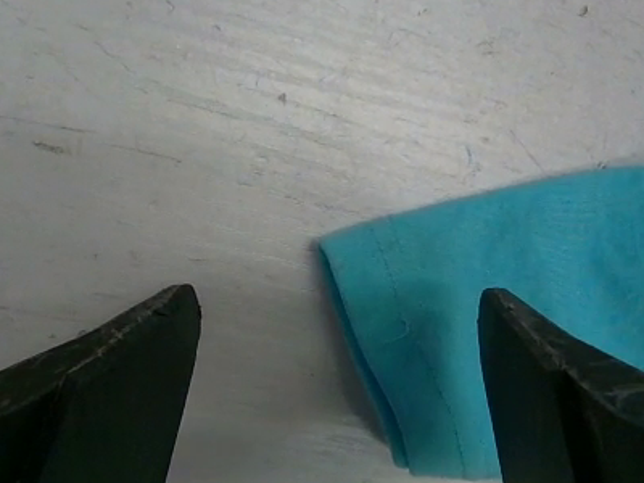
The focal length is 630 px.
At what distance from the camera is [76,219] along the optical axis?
5.73 inches

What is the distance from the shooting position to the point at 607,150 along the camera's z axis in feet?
0.58

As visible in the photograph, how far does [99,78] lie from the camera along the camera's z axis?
14.3 centimetres

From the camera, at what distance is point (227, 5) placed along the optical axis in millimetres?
147

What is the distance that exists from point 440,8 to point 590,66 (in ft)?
0.16

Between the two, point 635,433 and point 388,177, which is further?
point 388,177

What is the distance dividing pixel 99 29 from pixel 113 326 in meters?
0.07

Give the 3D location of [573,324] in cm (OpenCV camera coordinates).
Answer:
(7.0, 2.3, 17.2)

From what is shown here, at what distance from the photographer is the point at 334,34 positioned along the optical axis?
15.4 cm

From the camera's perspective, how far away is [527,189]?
0.555 ft

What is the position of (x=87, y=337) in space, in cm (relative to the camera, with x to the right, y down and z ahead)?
(-4.1, 1.7, 11.3)

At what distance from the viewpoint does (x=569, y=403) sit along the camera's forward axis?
0.08 meters

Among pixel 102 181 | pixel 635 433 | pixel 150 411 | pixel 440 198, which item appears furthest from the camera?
pixel 440 198

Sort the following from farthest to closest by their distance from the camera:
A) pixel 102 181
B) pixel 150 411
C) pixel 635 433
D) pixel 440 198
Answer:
pixel 440 198, pixel 102 181, pixel 150 411, pixel 635 433

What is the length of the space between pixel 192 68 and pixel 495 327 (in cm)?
8.9

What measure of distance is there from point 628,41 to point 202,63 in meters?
0.12

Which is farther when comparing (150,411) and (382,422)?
(382,422)

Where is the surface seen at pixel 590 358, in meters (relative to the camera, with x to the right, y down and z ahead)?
(0.042, 0.018, 0.096)

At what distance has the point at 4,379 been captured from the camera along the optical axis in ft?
0.31

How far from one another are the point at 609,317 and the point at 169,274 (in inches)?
4.70

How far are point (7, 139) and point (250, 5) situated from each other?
0.203 feet

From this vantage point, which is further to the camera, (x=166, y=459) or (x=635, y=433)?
(x=166, y=459)

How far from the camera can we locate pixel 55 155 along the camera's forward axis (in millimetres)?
143
